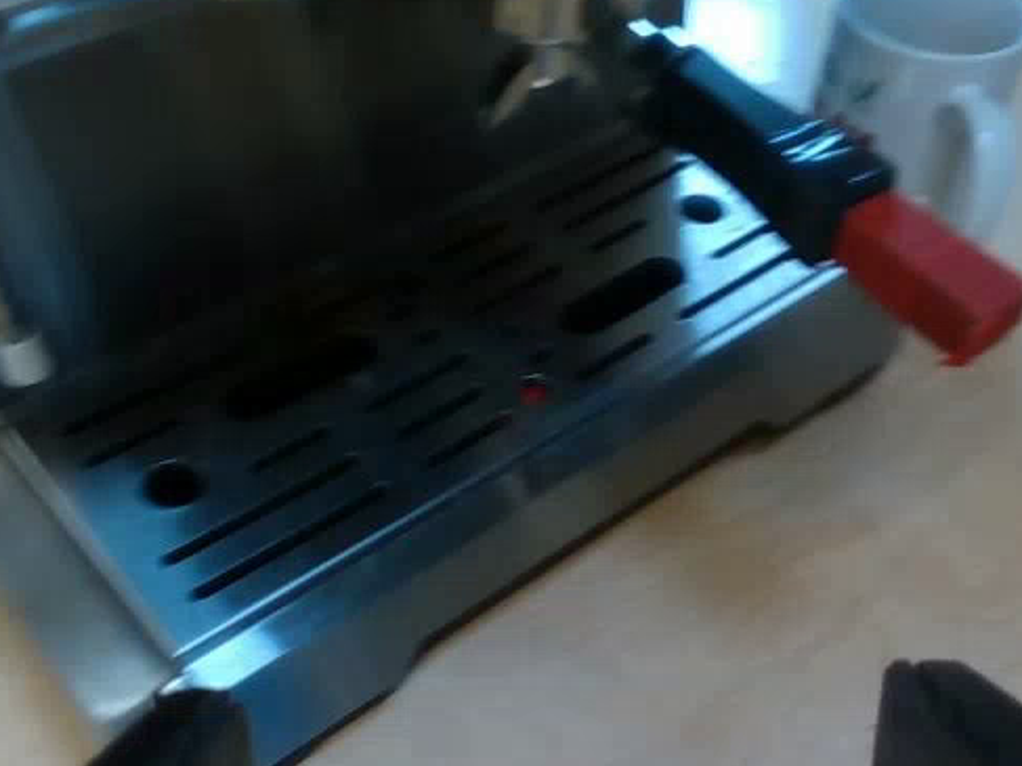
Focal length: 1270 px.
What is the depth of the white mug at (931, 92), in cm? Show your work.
True size ≈ 7.3 cm
Opposite edges: (823, 70), (1006, 107)
Apparent size = sqrt((1006 - 823)^2 + (107 - 70)^2) = 187 px
Depth = focal length * true size / apparent size = 1270 * 7.3 / 187 = 49.6 cm
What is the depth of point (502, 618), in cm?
42.5
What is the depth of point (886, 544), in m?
0.453
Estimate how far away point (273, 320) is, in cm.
43.2
